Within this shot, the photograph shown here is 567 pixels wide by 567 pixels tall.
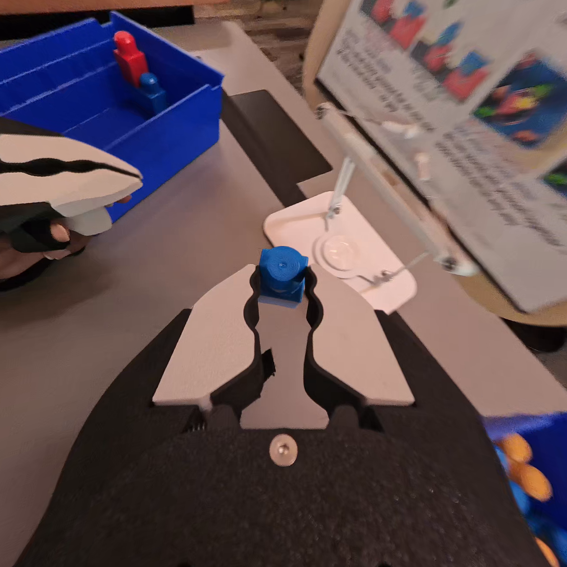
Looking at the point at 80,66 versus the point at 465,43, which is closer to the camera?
the point at 465,43

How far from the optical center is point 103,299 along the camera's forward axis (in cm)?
29.6

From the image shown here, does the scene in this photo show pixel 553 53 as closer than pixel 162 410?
No

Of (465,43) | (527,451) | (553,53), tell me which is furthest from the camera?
(527,451)

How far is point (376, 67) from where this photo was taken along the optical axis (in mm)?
203

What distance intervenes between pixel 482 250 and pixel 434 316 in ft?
0.69

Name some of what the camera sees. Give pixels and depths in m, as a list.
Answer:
- white stand (337, 245): 0.369 m
- grey bench (184, 276): 0.324 m
- single-stud blue block (283, 277): 0.131 m
- dark mat (276, 138): 0.461 m
- red block (128, 60): 0.362 m

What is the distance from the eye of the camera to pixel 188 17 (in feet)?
2.09

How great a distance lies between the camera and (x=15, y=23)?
457mm

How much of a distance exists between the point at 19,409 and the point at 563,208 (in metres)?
0.48

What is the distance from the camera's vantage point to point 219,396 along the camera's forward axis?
0.211ft

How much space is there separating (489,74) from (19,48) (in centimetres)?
51.9

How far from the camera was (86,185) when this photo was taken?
162mm

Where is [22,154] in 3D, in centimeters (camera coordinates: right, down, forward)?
(-17.8, -8.8, 16.2)

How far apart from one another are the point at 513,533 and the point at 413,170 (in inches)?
8.78

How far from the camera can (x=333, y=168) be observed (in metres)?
0.45

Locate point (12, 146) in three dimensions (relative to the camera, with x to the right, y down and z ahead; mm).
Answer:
(-187, -95, 164)

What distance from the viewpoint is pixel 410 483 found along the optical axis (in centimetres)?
4.5
